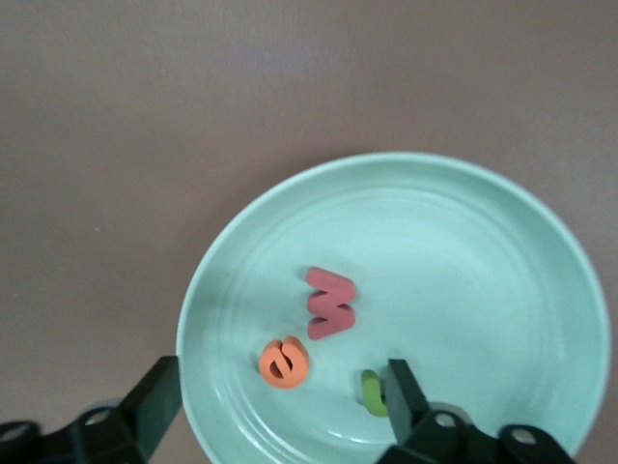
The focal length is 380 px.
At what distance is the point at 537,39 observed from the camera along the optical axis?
6.59 inches

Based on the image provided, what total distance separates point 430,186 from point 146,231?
5.60 inches

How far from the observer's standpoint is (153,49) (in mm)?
175

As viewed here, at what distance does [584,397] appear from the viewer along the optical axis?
175 millimetres

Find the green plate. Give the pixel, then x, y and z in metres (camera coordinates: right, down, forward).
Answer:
[502,291], at (0.095, 0.029, 0.184)

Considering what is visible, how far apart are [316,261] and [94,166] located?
12.1cm

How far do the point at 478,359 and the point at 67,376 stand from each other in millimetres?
226

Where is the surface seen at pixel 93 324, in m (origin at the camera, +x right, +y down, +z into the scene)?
(-0.119, 0.050, 0.202)

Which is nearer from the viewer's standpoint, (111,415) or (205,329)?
(111,415)

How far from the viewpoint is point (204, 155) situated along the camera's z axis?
7.21 inches

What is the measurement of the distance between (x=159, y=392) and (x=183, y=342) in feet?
0.158

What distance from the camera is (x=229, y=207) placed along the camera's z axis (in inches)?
7.39

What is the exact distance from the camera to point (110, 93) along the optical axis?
0.179 metres

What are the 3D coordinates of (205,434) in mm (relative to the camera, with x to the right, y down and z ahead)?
(-54, 102, 188)

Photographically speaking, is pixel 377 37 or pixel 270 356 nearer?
pixel 377 37

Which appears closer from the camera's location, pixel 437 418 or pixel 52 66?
pixel 437 418

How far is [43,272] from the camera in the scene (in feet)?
0.649

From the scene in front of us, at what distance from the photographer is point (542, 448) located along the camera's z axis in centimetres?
9.3
